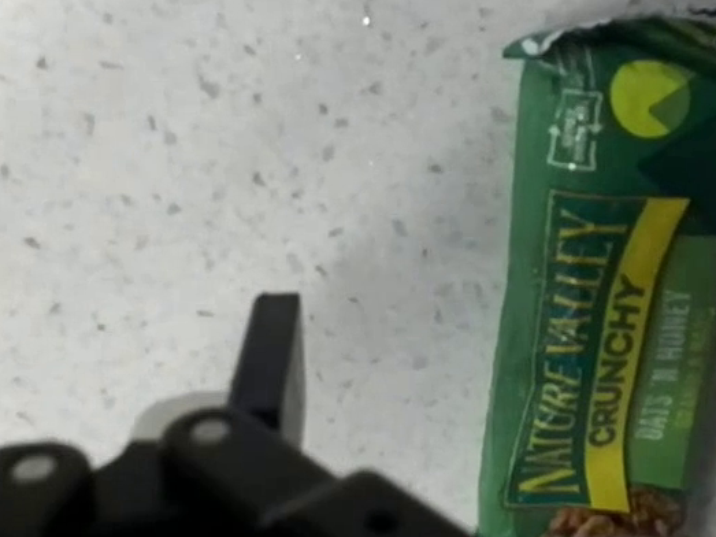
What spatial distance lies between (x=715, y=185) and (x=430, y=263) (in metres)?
0.058

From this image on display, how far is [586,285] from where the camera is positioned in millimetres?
178

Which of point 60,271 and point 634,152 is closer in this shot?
point 634,152

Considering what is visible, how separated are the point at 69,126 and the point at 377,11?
0.205 feet

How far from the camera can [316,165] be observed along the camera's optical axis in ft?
0.638

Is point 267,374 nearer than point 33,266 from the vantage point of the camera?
Yes

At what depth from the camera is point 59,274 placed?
0.202 metres

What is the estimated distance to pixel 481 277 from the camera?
20.4cm

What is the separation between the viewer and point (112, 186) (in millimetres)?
195

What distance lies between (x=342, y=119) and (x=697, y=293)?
7.3 cm

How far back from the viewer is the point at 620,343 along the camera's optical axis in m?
0.182

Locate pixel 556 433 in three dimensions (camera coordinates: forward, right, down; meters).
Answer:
(0.191, 0.038, 0.031)

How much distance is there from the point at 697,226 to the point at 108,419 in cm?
12.5

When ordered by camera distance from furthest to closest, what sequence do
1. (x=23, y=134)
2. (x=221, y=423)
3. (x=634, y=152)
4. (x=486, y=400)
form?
(x=486, y=400) > (x=23, y=134) > (x=634, y=152) > (x=221, y=423)

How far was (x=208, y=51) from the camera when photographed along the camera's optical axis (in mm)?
186

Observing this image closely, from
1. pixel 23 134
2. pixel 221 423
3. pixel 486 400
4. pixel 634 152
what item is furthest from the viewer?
pixel 486 400

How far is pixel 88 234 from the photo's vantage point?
19.9 centimetres

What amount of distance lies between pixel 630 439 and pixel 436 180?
62 millimetres

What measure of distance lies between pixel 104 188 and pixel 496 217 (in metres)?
0.077

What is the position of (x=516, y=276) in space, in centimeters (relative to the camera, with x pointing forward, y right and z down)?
(19.2, 3.1, 0.1)

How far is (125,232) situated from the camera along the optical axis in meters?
0.199

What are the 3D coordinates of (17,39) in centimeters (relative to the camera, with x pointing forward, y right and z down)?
(18.4, -6.3, -4.2)

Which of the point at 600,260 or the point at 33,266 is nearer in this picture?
the point at 600,260
